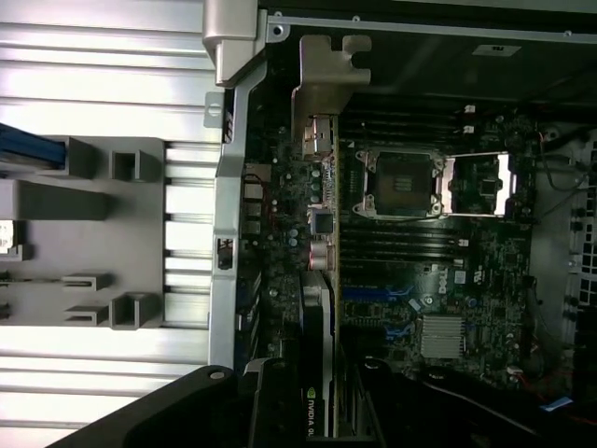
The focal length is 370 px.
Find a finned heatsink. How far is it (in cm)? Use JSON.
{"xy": [440, 333], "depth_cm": 38.6}
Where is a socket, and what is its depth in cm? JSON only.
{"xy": [400, 182], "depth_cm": 38.3}
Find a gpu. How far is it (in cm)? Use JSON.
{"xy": [316, 309], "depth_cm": 14.3}
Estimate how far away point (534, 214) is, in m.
0.389
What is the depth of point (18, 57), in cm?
39.6
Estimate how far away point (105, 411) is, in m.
0.408
